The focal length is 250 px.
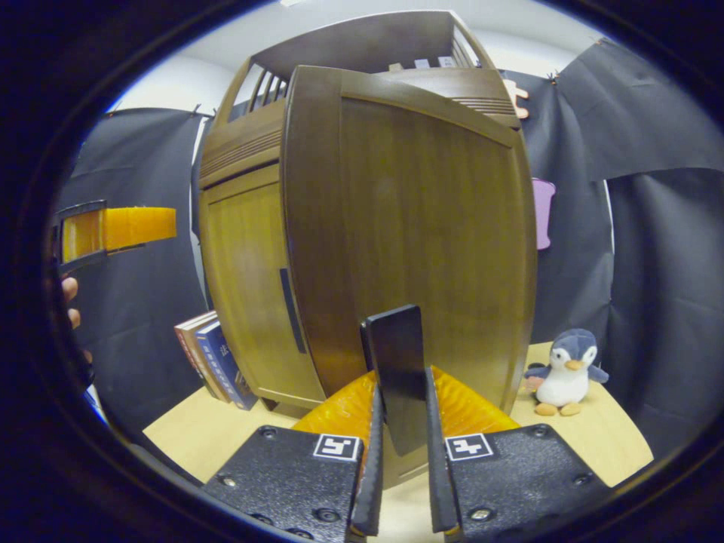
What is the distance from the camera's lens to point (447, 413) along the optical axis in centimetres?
7.8

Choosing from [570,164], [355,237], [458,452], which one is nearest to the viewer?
[458,452]

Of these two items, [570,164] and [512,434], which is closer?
[512,434]

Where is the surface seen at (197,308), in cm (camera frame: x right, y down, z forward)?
(-44.2, 10.5, 52.8)

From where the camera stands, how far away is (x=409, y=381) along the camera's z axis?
0.108 metres

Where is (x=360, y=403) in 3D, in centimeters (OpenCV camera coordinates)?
(-0.3, 6.6, 9.3)

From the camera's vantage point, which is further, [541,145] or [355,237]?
[541,145]

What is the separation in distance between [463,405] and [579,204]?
32.34 inches

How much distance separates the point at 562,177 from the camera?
0.500 m

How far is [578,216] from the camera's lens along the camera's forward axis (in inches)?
20.19

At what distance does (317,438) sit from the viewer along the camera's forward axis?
2.49 inches

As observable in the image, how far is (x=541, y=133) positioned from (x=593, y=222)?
0.373 m

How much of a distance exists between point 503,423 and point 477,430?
0.011 m

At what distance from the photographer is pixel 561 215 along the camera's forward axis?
0.531 meters

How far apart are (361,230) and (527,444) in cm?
12.6

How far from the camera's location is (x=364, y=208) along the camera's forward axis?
12.0cm

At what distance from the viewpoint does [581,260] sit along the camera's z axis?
538 mm
